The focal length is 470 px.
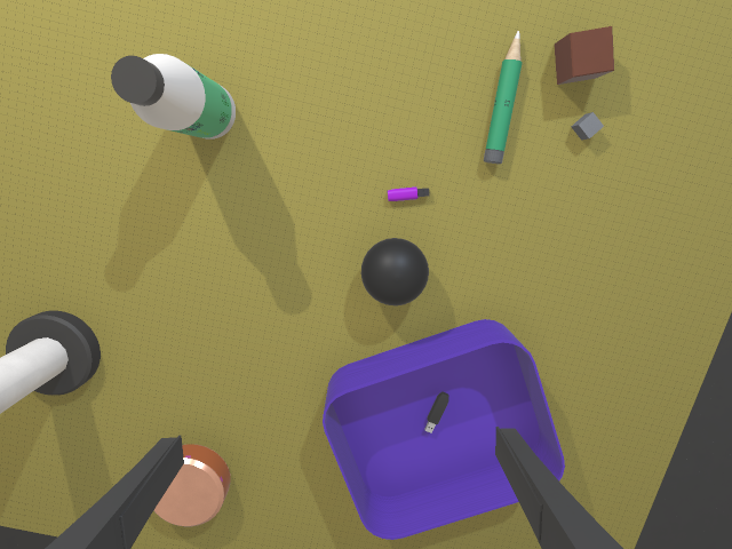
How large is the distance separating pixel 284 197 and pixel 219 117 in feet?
0.326

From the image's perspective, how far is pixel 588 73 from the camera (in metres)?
0.426

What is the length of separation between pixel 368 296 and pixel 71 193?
322 millimetres

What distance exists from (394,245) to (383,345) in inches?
5.05

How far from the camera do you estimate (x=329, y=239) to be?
0.493 m

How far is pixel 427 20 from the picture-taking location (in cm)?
45.1

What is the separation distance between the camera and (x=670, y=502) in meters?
1.531

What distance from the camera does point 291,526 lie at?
1.849 feet

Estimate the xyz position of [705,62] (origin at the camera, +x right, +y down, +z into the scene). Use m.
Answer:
(0.329, -0.206, 0.460)

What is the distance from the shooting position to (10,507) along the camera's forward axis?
0.556 meters

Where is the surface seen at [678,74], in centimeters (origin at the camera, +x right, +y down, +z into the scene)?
(30.5, -19.4, 46.2)

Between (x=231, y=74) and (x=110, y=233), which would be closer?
(x=231, y=74)

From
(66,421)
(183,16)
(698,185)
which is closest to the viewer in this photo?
(183,16)

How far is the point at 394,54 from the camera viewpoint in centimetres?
45.7

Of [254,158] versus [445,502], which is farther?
[445,502]

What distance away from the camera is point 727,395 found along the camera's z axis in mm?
1455

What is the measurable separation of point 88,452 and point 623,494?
0.623 meters

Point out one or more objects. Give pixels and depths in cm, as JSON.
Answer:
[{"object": "bin", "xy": [459, 451], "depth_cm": 54.1}, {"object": "ball", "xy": [395, 271], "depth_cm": 43.3}, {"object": "block", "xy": [587, 126], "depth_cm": 45.5}, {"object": "bottle", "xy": [174, 95], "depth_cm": 34.2}, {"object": "marker", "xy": [503, 103], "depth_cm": 45.0}, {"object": "plug", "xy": [406, 193], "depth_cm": 47.4}]
